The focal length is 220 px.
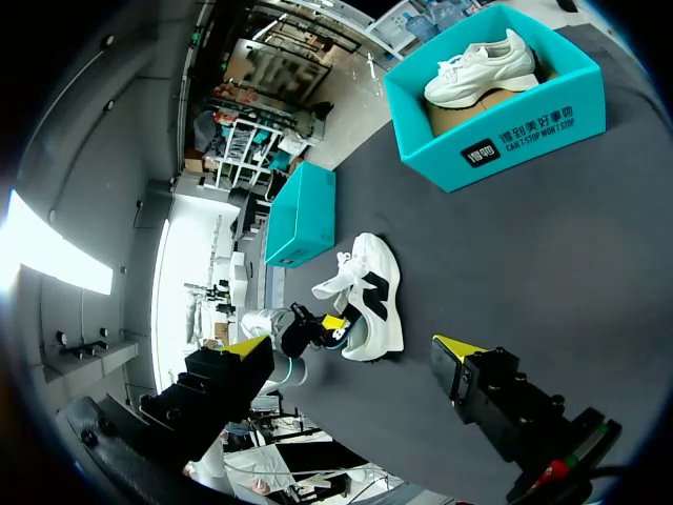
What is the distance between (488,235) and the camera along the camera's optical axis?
1.047ft

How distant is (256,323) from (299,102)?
3.82m

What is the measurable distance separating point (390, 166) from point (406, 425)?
632 mm

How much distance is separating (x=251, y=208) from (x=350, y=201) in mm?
3388

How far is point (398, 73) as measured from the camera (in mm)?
374

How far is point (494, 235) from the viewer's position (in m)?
0.31

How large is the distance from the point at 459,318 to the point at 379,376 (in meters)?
0.25

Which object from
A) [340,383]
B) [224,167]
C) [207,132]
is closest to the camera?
[340,383]

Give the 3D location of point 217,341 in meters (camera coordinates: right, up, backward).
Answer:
(-2.804, -1.695, -3.702)

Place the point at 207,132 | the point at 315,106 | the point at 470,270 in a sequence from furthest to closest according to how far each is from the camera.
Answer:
1. the point at 315,106
2. the point at 207,132
3. the point at 470,270

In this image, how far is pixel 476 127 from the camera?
0.22m

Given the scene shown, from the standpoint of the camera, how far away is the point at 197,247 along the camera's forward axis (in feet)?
12.51

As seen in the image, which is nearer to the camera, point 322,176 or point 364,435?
point 364,435

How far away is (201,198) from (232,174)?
92.9cm

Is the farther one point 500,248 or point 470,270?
point 470,270

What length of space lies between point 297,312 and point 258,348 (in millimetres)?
395

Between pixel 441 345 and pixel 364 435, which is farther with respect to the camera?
pixel 364 435

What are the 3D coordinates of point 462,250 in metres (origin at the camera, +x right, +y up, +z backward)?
(0.193, 0.014, -0.358)

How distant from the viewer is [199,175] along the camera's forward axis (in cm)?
404.2

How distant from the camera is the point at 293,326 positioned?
45.9cm

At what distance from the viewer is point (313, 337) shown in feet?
1.54

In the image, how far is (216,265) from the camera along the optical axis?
144.40 inches

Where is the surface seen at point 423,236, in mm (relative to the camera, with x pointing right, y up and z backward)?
(143, 47, -435)
